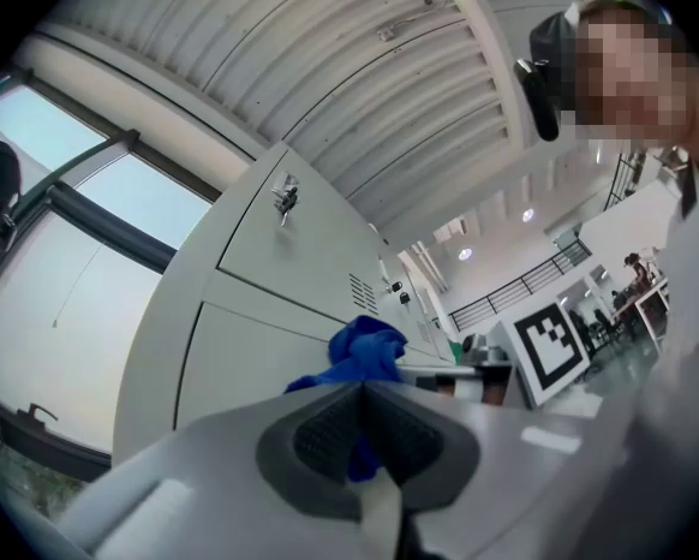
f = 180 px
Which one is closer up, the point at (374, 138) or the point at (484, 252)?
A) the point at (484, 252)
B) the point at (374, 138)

B

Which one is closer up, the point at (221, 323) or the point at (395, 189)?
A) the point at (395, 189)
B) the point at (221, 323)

B

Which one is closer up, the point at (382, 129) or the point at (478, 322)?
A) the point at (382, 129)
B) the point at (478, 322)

A

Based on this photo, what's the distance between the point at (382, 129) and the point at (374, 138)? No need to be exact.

0.1 metres

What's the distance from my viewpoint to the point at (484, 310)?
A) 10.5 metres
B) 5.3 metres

B

